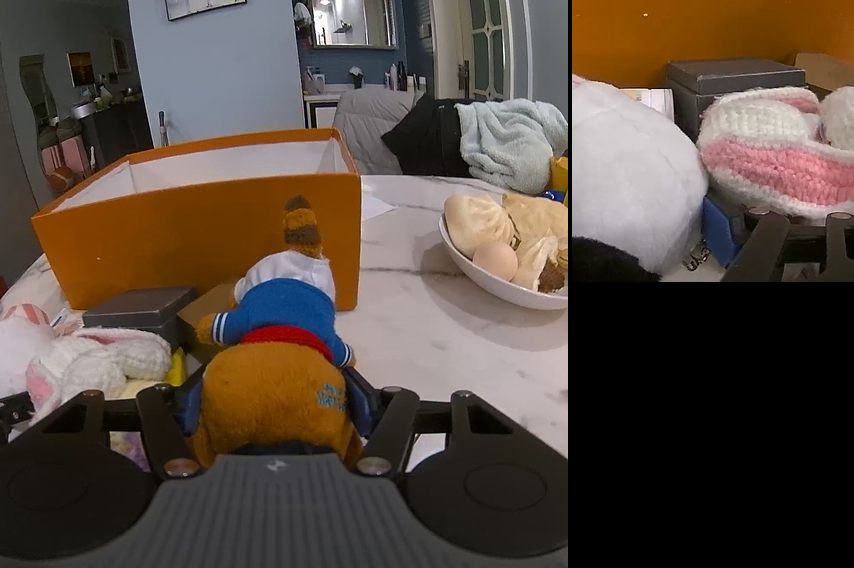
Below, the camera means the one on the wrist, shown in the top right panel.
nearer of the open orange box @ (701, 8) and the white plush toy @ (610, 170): white plush toy
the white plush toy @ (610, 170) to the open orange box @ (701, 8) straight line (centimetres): 16
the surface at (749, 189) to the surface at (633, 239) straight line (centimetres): 5
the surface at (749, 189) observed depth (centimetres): 15
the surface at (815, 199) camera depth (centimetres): 14
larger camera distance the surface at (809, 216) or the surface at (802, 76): surface at (802, 76)
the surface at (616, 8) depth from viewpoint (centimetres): 22
